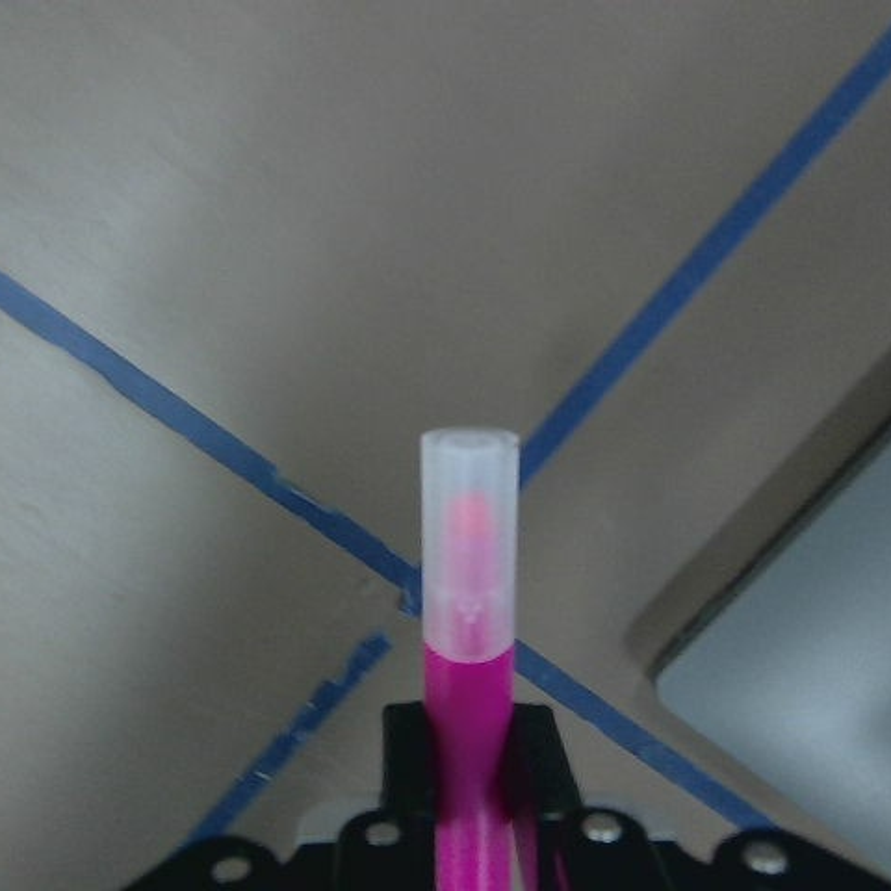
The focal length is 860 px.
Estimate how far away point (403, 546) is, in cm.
28.9
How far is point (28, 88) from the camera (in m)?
0.25
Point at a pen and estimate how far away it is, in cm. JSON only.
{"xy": [466, 464], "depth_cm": 14.1}
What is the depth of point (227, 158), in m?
0.26
